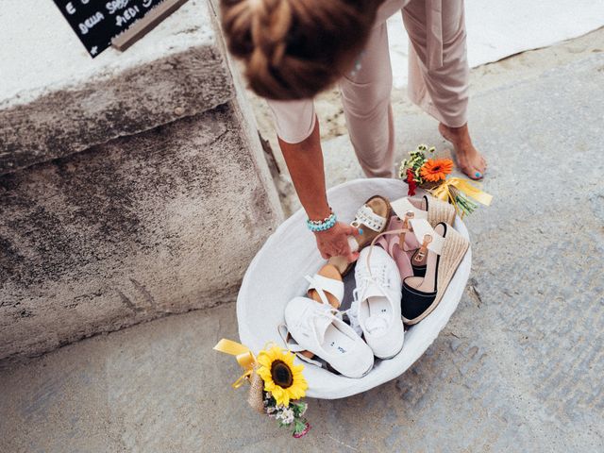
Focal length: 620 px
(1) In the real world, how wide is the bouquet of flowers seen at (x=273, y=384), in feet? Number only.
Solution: 0.4
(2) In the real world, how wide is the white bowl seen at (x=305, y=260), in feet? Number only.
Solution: 1.7
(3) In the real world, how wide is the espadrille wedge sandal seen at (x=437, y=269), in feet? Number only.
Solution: 0.3
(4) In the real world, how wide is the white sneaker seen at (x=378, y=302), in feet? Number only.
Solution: 0.3
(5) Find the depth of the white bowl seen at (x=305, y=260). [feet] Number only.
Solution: 5.2
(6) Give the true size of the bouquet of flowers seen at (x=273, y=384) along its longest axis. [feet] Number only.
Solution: 0.8
